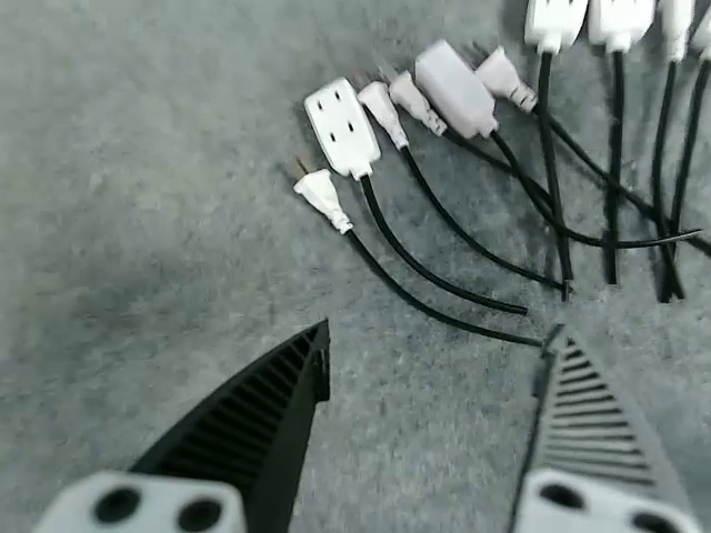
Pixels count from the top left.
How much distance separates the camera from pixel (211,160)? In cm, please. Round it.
approx. 32 centimetres
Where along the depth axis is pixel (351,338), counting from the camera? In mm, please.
approx. 289 millimetres
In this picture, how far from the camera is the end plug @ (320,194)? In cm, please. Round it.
approx. 29 centimetres
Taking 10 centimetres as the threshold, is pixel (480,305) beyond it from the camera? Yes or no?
yes
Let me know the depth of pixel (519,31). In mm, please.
approx. 293 millimetres
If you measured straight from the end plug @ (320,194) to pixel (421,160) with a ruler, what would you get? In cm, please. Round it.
approx. 6 centimetres
